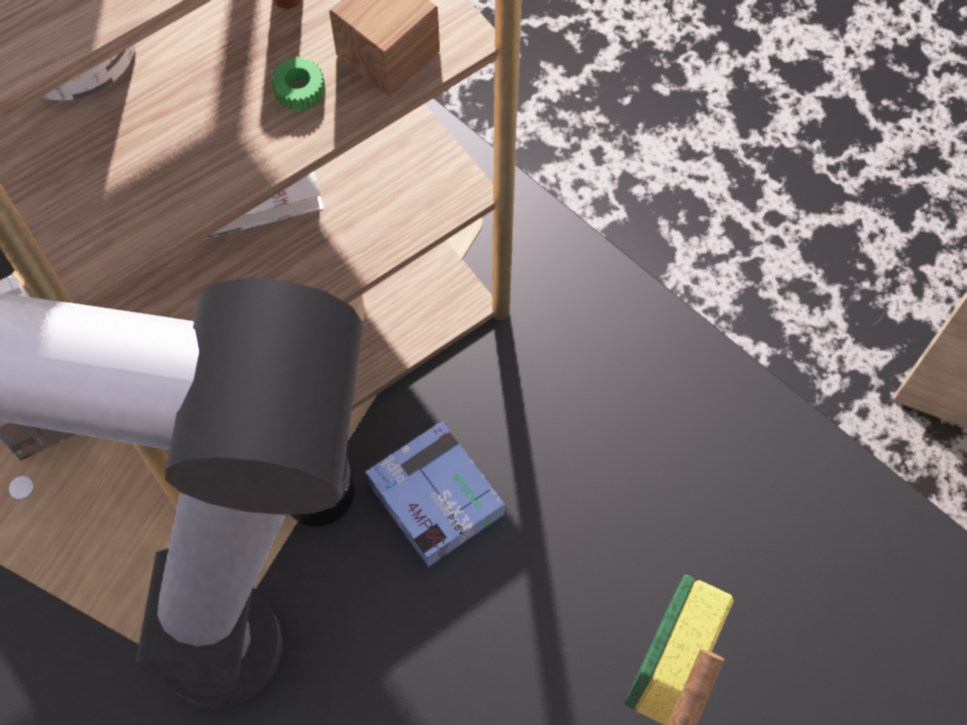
The distance from the coin at (21, 487) to the gear at (296, 73) is 494 millimetres.
Relative to the camera, the cube at (385, 38) is deeper than the sponge at (678, 647) by 132 millimetres.
Taking depth into account, the sponge at (678, 647) and the cube at (385, 38) are 385 millimetres apart.
The coin at (21, 487) sits 1169 millimetres from the camera.
Given the point at (438, 534) and the gear at (296, 73), the farther one from the lens is the point at (438, 534).
Of the point at (732, 161) and the point at (313, 81), the more remote from the camera is the point at (732, 161).
The nearer to the camera, of the point at (634, 372) and the point at (120, 130), is the point at (120, 130).
The scene depth at the point at (432, 461) is 1151 millimetres.
